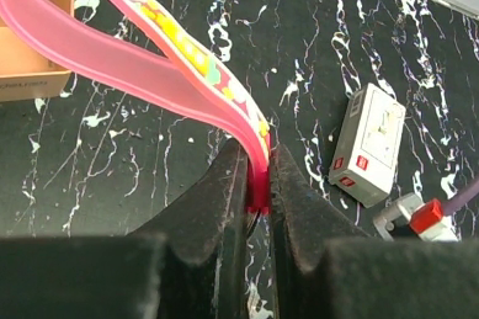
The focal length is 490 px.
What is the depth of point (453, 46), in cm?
69.1
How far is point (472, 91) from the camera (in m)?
0.667
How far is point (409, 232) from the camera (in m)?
0.282
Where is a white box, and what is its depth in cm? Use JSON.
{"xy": [362, 171], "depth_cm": 45.4}
